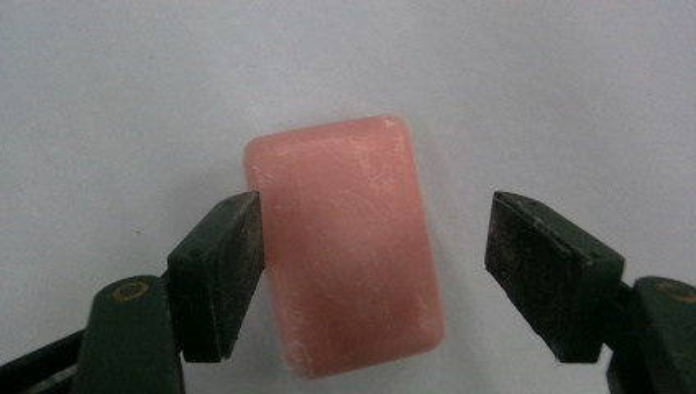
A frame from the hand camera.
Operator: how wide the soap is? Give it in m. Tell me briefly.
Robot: Just about 0.048 m.
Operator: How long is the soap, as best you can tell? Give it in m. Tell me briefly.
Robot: Around 0.073 m long.
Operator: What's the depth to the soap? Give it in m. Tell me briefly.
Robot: 0.104 m from the camera.
